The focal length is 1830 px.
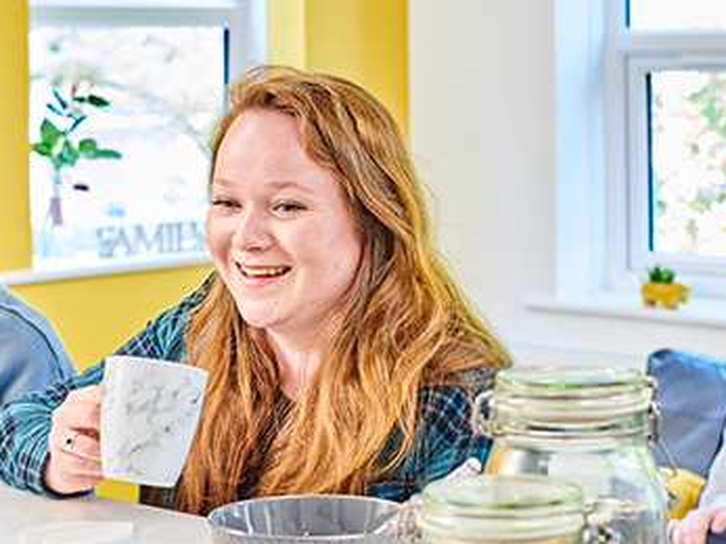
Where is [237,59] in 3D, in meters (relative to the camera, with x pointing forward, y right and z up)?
(4.64, -0.32, 0.54)

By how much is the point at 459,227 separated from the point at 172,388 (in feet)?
10.9

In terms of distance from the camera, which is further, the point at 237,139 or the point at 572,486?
the point at 237,139

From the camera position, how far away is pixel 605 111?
4.61 metres

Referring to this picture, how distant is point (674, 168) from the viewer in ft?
14.9

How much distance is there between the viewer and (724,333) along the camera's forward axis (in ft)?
13.9

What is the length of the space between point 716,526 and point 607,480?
2127 millimetres

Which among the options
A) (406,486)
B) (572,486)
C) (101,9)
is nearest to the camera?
(572,486)

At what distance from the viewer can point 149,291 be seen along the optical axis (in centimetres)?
438

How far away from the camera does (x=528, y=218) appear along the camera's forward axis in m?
4.62

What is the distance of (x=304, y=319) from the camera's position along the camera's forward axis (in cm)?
176

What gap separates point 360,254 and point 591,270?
9.65ft

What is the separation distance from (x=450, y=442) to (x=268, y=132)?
0.34 metres

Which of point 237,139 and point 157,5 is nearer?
point 237,139

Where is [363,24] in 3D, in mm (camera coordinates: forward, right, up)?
(4686, 0, 638)

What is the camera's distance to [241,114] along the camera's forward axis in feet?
5.89

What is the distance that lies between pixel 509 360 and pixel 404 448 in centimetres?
18

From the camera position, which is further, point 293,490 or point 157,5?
point 157,5

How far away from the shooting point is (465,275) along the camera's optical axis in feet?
15.8

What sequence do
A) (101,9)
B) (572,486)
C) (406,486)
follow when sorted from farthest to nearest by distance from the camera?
1. (101,9)
2. (406,486)
3. (572,486)

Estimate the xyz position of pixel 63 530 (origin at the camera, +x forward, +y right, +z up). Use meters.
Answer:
(1.53, -0.25, -0.21)

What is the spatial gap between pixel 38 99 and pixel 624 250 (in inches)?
59.5

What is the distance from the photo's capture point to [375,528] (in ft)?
4.34
